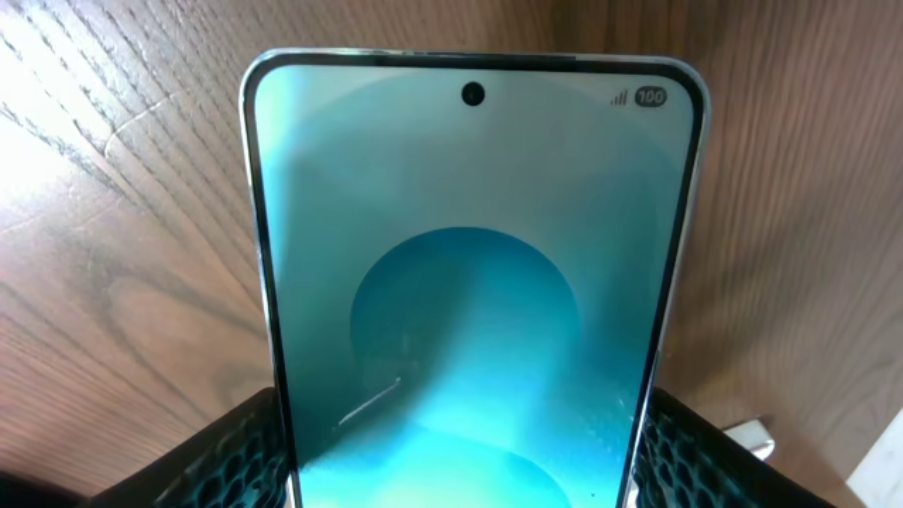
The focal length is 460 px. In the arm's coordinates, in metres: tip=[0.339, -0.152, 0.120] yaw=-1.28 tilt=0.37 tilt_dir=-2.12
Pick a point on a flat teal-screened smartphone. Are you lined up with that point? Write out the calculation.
Flat teal-screened smartphone: at (466, 311)
Going straight down, the gripper lands at: (450, 417)
Gap right in the picture ≈ 0.005 m
Gap up in the picture ≈ 0.026 m
Picture right, in the arm's axes = (cos(yaw), sin(yaw)) = (cos(-1.28), sin(-1.28)) = (0.287, -0.958)
Picture up, in the arm's axes = (-sin(yaw), cos(yaw)) = (0.958, 0.287)
Move = gap right * picture right + gap up * picture up = 0.005 * (0.287, -0.958) + 0.026 * (0.958, 0.287) = (0.026, 0.003) m
Target = tip + move = (0.339, -0.152) + (0.026, 0.003) = (0.365, -0.149) m
Length of the move = sqrt(0.026^2 + 0.003^2) = 0.026 m
Lined up (within 0.02 m)? 0.026 >= 0.02, so no
